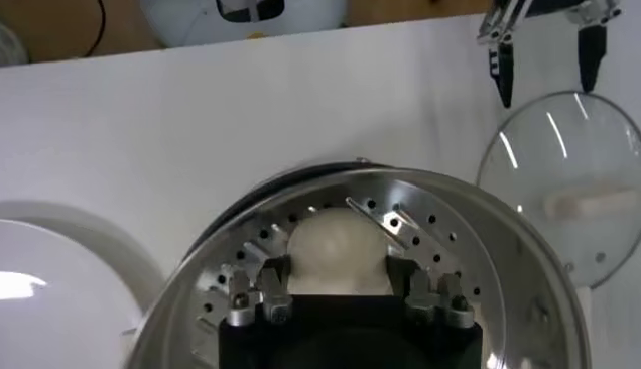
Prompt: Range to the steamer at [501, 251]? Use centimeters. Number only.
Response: 26.1

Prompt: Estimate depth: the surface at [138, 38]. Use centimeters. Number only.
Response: 99.2

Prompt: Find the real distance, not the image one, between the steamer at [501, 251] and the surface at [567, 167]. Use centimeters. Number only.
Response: 30.5

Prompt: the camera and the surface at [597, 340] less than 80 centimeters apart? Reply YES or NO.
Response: YES

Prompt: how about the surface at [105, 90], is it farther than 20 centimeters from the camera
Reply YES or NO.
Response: YES

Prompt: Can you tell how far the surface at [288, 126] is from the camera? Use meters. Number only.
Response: 0.393

